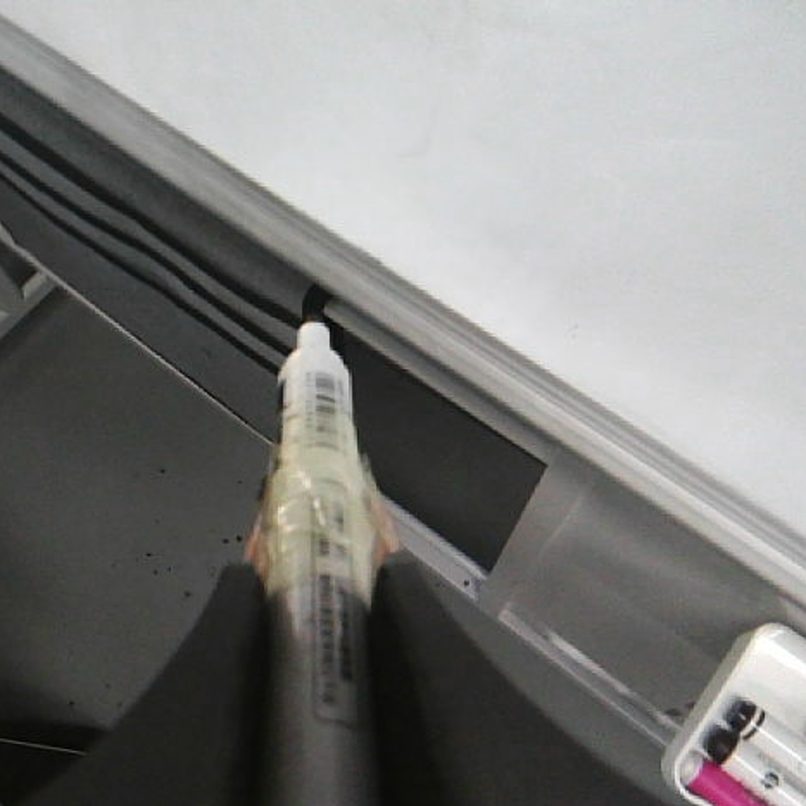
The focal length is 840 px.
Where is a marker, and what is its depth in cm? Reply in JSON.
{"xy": [320, 434], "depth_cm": 14.1}
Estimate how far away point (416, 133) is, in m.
0.27
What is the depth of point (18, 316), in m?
1.23
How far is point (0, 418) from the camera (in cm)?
122.6
